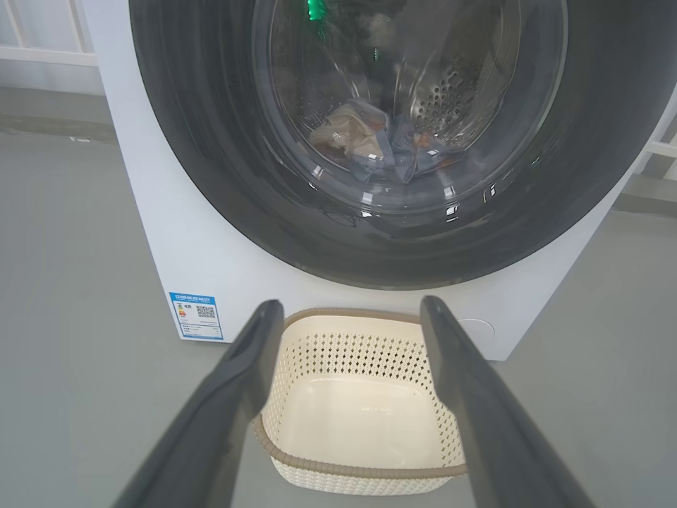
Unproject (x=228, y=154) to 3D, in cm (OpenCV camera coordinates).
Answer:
(-10.9, -9.9, 34.8)

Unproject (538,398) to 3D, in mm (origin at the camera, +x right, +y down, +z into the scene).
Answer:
(335, 242, 555)

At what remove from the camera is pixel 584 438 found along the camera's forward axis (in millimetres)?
506

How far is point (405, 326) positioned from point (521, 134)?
0.305m

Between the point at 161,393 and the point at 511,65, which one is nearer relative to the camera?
the point at 511,65

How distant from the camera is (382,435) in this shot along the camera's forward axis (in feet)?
1.670

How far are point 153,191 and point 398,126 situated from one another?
30.2 cm

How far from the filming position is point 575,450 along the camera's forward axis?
1.609 feet

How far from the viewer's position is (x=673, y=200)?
107.1 cm

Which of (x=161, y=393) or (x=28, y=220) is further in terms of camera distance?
(x=28, y=220)

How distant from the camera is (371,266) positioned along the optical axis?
0.412 metres

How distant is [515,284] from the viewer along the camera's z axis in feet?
1.576

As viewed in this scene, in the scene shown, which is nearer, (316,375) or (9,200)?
(316,375)

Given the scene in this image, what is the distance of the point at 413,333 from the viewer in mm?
518

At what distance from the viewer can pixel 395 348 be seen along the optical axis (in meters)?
0.541

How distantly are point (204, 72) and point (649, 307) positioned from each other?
995mm

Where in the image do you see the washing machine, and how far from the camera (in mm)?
(143, 177), 399 mm

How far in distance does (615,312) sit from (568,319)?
0.136 meters

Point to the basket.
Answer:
[347,468]

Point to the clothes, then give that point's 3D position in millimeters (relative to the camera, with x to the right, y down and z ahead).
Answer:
[376,144], at (48, -137, 429)
